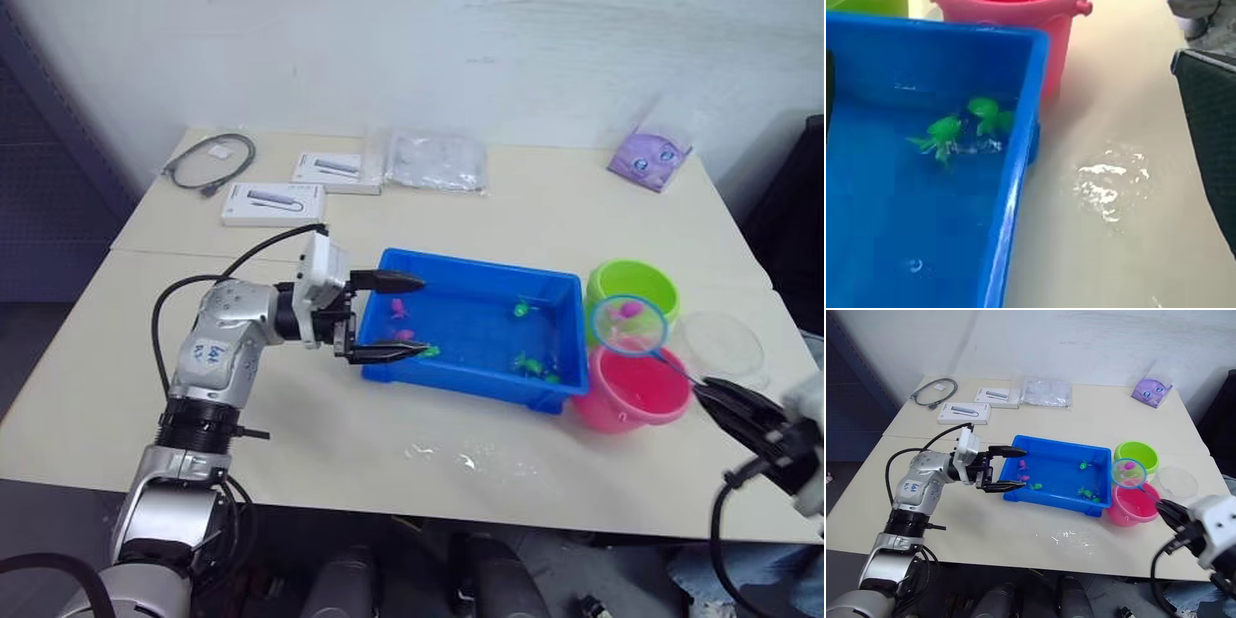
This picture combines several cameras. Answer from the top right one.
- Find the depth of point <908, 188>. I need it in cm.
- Estimated at 30.9 cm.
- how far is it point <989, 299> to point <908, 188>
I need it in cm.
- 13.4 cm or so.
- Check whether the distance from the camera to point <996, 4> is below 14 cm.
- no
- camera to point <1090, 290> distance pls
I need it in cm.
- It's 28.1 cm away.
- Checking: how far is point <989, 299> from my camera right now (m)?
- Approximately 0.193 m.
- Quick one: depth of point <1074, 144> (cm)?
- About 36.3 cm from the camera.
